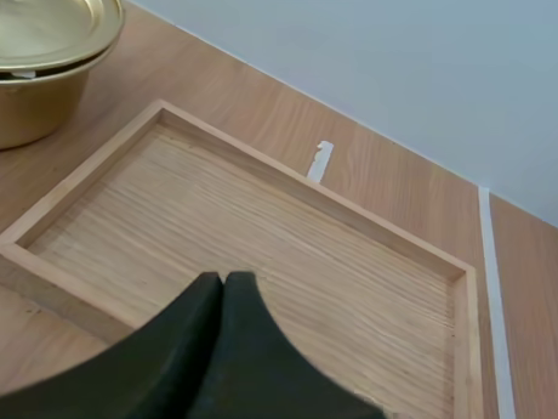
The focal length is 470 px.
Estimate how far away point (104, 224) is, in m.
0.265
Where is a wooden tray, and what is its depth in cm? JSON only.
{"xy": [175, 202], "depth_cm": 29.7}
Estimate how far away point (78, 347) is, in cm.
22.1
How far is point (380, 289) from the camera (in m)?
0.311
